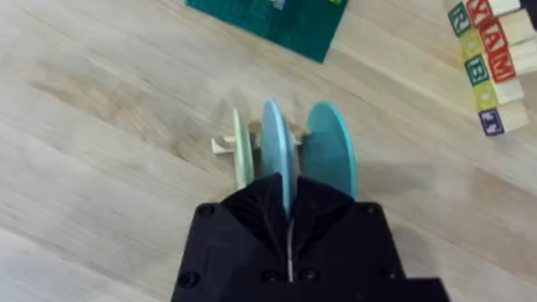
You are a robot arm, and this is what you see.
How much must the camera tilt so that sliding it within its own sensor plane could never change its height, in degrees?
Roughly 5°.
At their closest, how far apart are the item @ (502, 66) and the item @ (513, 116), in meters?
Roughly 0.02 m.
